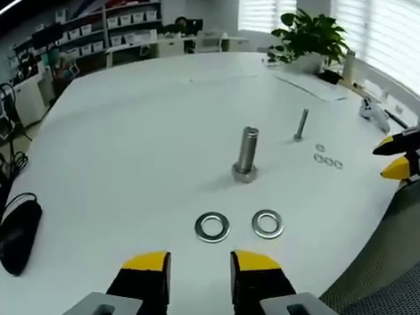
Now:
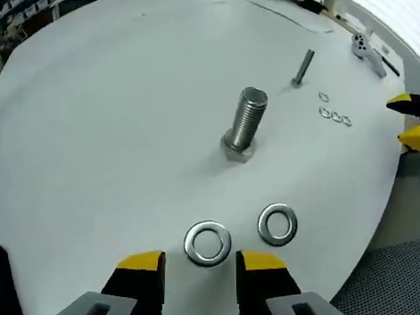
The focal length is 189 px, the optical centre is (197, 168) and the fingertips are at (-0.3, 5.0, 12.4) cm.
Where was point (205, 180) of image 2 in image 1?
[213, 192]
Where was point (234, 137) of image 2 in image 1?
[240, 163]
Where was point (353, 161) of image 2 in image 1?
[341, 192]
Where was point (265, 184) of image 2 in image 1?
[261, 197]
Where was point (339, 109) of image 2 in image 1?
[333, 156]
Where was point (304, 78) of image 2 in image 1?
[303, 134]
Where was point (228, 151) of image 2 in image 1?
[236, 174]
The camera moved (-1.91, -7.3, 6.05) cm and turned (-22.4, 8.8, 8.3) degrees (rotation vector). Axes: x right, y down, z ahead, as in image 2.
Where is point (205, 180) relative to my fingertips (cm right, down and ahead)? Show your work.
Same point in image 1: (213, 192)
Lens distortion: small
Corrected for the turn = (213, 192) rotated by (22.4, -8.8, -8.3) degrees = (182, 116)
Shift in y = 116 − 180 = -64 px
Pixels from centre = 116 − 168 = -52 px
Depth = (focal length × move down − pixels from centre × move ahead) ÷ shift = (189 × (-7.3) − (-52) × 6.05) ÷ (-64) = (-1379.7 − (-314.6)) ÷ (-64) = -1065.1 ÷ (-64) = 16.6 cm
Right of the camera = (x − centre x) × depth ÷ focal length = (205 − 197) × 16.6 ÷ 189 = 0.7 cm
Down from the camera = (y − centre y) × depth ÷ focal length = (180 − 168) × 16.6 ÷ 189 = 1.1 cm
From the fingertips = (right, down, depth) − fingertips = (0.7, 1.1, 16.6) − (-0.3, 5.0, 12.4) = (1.0, -3.9, 4.2) cm
Between the fingers? no
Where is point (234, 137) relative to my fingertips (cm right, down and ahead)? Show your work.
Same point in image 1: (240, 163)
Lens distortion: small
Corrected for the turn = (240, 163) rotated by (22.4, -8.8, -8.3) degrees = (206, 81)
Shift in y = 81 − 137 = -56 px
Pixels from centre = 81 − 168 = -87 px
Depth = (focal length × move down − pixels from centre × move ahead) ÷ shift = (189 × (-7.3) − (-87) × 6.05) ÷ (-56) = (-1379.7 − (-526.35)) ÷ (-56) = -853.35 ÷ (-56) = 15.2 cm
Right of the camera = (x − centre x) × depth ÷ focal length = (234 − 197) × 15.2 ÷ 189 = 3.0 cm
Down from the camera = (y − centre y) × depth ÷ focal length = (137 − 168) × 15.2 ÷ 189 = -2.5 cm
From the fingertips = (right, down, depth) − fingertips = (3.0, -2.5, 15.2) − (-0.3, 5.0, 12.4) = (3.3, -7.5, 2.8) cm
Between the fingers? no
